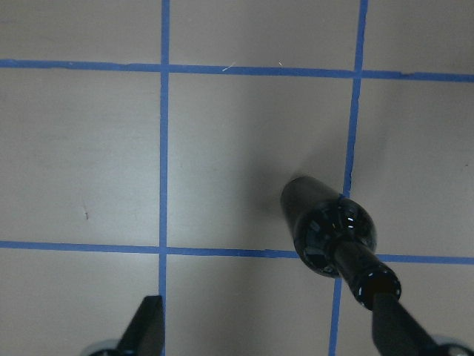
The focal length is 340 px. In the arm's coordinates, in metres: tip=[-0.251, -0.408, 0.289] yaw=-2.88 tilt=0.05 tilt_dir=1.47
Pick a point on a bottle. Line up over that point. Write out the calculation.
Bottle: at (331, 229)
Where the gripper would land: (252, 189)
Error right in the image ≈ 0.062 m
Error up in the image ≈ -0.003 m
Image right, in the arm's axes = (cos(yaw), sin(yaw)) = (cos(-2.88), sin(-2.88)) = (-0.966, -0.259)
Image up, in the arm's axes = (-sin(yaw), cos(yaw)) = (0.259, -0.966)
Move = error right × image right + error up × image up = 0.062 × (-0.966, -0.259) + (-0.003) × (0.259, -0.966) = (-0.061, -0.013) m
New position = tip + move = (-0.251, -0.408) + (-0.061, -0.013) = (-0.312, -0.421) m
Distance to move = √((-0.061)² + (-0.013)²) = 0.062 m
Lined up before the move (within 0.02 m)? 0.062 ≥ 0.02, so no
